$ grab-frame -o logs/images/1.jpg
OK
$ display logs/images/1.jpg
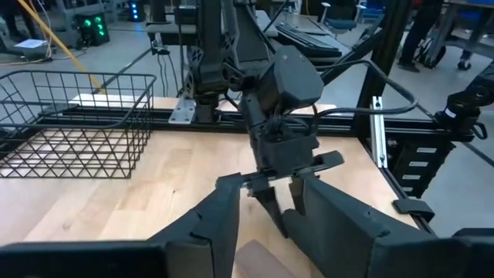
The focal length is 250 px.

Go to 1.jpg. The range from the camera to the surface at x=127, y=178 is 17.1 in.
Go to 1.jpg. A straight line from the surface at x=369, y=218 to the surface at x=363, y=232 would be 0.3 in long.
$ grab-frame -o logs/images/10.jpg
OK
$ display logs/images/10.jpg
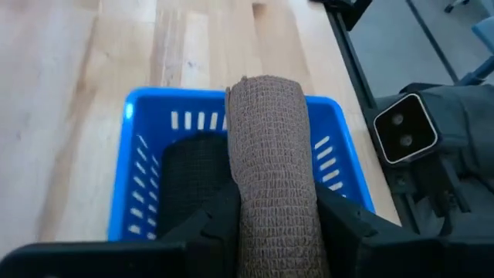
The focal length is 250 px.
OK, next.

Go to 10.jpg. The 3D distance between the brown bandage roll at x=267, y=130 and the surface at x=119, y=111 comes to 4.9 in.
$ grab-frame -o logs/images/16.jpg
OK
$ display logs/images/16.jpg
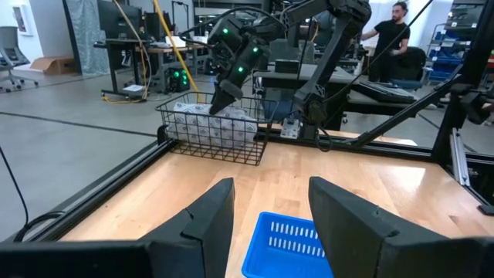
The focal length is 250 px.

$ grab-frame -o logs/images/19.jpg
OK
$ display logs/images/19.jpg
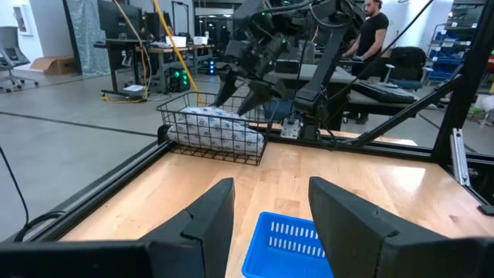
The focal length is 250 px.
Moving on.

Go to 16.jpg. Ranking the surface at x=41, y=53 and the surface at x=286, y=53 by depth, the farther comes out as the surface at x=41, y=53.
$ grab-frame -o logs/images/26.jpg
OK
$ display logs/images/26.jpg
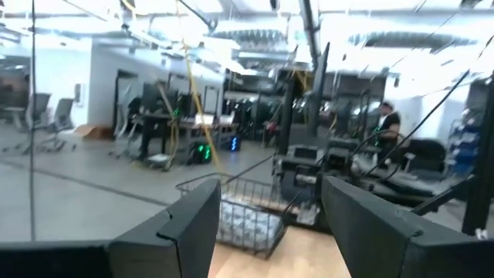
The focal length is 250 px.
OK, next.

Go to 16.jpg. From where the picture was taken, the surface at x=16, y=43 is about 161.9 in away.
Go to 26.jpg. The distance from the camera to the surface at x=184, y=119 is 184.8 in.
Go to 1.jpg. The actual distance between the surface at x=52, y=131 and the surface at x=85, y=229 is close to 12.3 in.
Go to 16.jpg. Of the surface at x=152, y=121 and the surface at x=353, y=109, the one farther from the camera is the surface at x=152, y=121.
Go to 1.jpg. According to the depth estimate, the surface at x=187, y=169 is 18.3 in from the camera.
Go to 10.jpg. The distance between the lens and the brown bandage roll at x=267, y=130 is 3.8 in.
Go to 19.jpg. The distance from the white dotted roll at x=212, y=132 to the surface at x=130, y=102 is 152.2 in.
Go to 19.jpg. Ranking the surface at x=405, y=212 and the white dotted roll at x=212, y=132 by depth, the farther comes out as the white dotted roll at x=212, y=132.
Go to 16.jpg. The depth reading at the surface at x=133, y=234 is 15.2 in.
